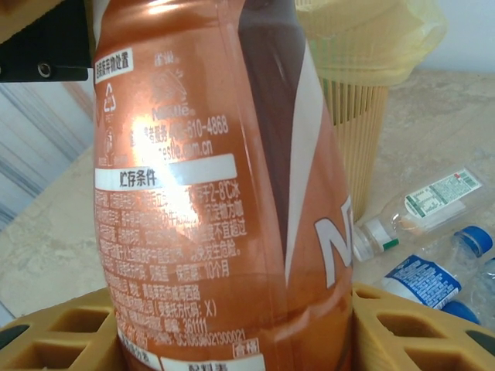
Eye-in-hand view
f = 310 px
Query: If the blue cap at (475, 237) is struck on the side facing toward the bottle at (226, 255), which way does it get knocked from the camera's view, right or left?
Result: Right
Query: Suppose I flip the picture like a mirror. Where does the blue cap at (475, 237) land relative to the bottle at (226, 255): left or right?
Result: Left
